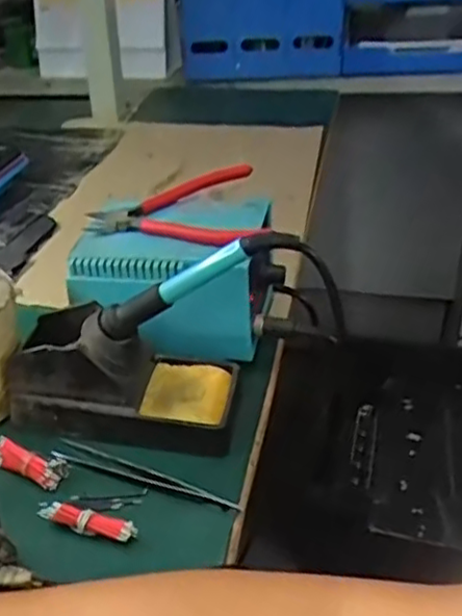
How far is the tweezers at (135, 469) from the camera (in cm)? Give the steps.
Edge pixels: (53, 449), (241, 508)
Physical size parallel to the image plane ≈ 12.2 cm
Size in the image = √((241 − 53)² + (508 − 449)²) = 197 px
Focal length ≈ 700 px
Distance = focal length × physical size ÷ size in the image = 700 × 12.2 ÷ 197 = 43.4 cm
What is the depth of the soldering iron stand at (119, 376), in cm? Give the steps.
Edge pixels: (7, 364), (236, 396)
Physical size parallel to the image plane ≈ 15.7 cm
Size in the image = √((236 − 7)² + (396 − 364)²) = 231 px
Distance = focal length × physical size ÷ size in the image = 700 × 15.7 ÷ 231 = 47.6 cm
